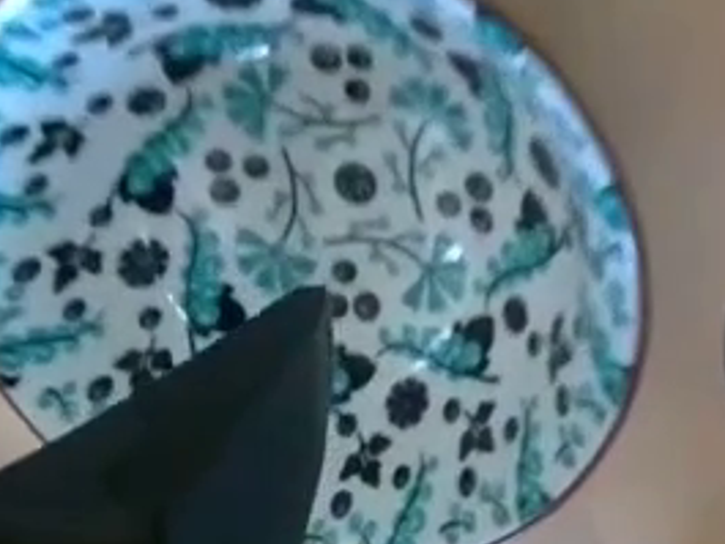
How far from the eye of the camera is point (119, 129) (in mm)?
175

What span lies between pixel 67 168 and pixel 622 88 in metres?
0.106

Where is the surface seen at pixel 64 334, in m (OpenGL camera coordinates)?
(-0.059, -0.012, -0.185)

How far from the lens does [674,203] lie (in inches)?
6.34

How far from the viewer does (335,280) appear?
7.46 inches

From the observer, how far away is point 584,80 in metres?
0.158

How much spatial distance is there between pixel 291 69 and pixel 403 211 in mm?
35

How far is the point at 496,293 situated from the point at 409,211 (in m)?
0.024

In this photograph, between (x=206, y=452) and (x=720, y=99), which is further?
(x=720, y=99)

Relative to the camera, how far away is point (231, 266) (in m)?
0.194

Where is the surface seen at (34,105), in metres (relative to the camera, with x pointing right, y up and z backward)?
(-0.058, 0.030, -0.161)

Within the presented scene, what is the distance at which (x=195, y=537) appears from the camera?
65 millimetres

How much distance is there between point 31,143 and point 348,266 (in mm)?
65

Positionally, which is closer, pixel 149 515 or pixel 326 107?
pixel 149 515

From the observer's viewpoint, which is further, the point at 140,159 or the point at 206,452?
the point at 140,159

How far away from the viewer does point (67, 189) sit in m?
0.177

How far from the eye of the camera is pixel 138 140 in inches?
7.03
